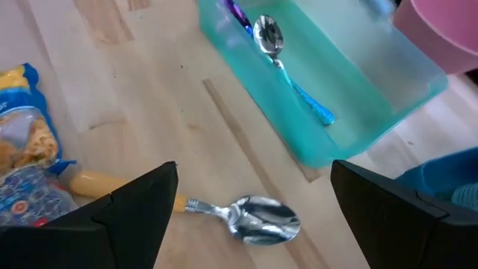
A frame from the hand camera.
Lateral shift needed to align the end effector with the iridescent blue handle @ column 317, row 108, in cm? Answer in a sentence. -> Laterally, the iridescent blue handle @ column 317, row 108 lies away from the gripper tips by 8.2 centimetres right.
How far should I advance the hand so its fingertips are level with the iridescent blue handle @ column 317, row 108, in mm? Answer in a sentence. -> The axial distance from the jaws to the iridescent blue handle @ column 317, row 108 is 182 millimetres.
